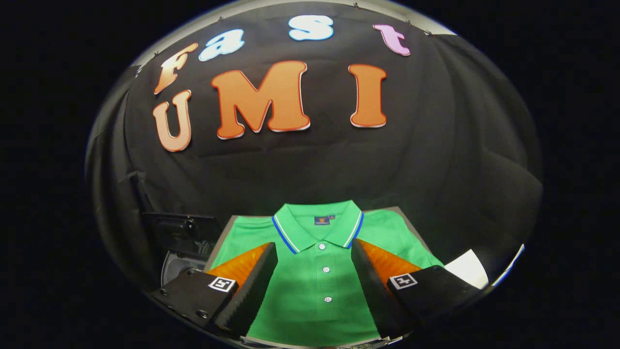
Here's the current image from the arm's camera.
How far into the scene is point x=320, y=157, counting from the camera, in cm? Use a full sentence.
The estimated depth of point x=320, y=157 from the camera is 60.6 centimeters.
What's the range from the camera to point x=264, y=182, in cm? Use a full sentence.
The camera is separated from point x=264, y=182 by 63.9 centimeters.
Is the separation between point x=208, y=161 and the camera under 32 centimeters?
no
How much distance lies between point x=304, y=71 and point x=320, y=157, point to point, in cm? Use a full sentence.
Point x=320, y=157 lies at a distance from point x=304, y=71 of about 39.4 centimeters.
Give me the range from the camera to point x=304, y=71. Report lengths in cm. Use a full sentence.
The z-distance from the camera to point x=304, y=71 is 44.1 centimeters.
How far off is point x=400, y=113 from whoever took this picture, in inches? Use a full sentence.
The distance from the camera to point x=400, y=113 is 21.1 inches.
